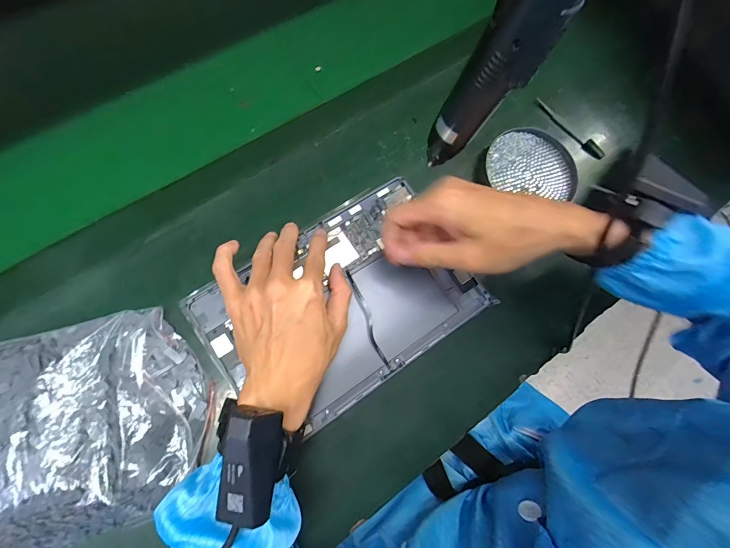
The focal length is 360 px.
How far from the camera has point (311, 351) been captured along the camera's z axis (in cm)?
28.9

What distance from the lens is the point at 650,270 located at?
0.287 meters

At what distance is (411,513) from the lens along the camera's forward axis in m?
0.458

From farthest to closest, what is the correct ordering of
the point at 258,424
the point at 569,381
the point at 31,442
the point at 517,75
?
the point at 569,381 > the point at 31,442 > the point at 258,424 > the point at 517,75

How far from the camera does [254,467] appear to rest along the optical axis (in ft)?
0.737

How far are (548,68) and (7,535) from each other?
0.892 m

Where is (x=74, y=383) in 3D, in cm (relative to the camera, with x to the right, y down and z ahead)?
(-25.4, 9.5, 31.3)

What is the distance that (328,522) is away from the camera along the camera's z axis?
0.363 metres

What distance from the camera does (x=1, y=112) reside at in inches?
21.21

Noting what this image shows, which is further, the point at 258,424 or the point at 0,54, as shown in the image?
the point at 0,54

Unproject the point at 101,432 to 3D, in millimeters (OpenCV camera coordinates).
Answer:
(-226, 136, 308)

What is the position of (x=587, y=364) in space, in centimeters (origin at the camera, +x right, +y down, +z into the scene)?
(76.2, 30.9, 123.0)

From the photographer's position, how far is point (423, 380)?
1.277 ft

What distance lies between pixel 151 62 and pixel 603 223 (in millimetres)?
681

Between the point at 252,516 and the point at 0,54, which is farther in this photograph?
the point at 0,54

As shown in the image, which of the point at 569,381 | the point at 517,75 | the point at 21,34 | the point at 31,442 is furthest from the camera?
the point at 569,381

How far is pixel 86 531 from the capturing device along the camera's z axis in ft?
0.965

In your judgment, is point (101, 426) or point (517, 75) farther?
point (101, 426)

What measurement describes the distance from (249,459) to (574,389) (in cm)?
125.5

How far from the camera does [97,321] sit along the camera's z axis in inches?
13.33

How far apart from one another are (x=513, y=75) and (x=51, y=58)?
674 millimetres

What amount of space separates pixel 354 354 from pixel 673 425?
10.23 inches

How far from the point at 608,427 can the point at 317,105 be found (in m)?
0.467
